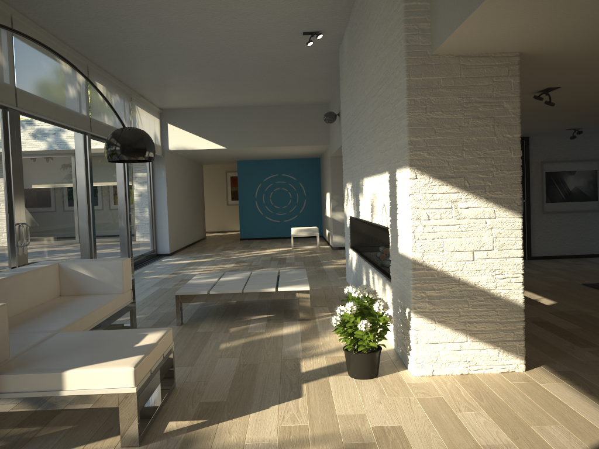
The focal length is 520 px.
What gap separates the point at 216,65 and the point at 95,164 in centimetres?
223

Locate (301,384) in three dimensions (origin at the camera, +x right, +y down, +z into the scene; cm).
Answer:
(1, 100, 312)

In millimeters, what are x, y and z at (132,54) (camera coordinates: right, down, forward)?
(-2152, -2111, 6684)

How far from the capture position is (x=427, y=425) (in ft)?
8.25

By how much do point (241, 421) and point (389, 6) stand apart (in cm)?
275

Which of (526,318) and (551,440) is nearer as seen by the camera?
(551,440)

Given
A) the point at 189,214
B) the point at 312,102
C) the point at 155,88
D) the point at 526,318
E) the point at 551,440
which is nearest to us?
the point at 551,440

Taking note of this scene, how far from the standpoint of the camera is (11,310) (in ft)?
11.8

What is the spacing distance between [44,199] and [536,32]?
16.5 feet

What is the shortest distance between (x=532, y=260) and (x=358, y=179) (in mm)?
4292

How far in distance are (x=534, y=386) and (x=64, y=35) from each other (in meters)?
5.81

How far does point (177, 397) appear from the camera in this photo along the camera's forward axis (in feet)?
9.81

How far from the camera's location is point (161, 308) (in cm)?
552

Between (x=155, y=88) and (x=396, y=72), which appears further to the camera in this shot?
(x=155, y=88)

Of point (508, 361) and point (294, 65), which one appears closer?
point (508, 361)

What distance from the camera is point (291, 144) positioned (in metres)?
10.8

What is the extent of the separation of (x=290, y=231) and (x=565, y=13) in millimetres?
12018

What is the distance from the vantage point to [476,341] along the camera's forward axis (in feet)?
10.5

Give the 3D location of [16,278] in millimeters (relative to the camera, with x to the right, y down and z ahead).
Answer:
(-2001, 429, 3662)

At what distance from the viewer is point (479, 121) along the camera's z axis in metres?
3.13

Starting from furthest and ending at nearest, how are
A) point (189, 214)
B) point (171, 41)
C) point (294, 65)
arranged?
1. point (189, 214)
2. point (294, 65)
3. point (171, 41)

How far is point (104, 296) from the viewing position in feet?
14.0

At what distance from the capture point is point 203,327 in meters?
4.61
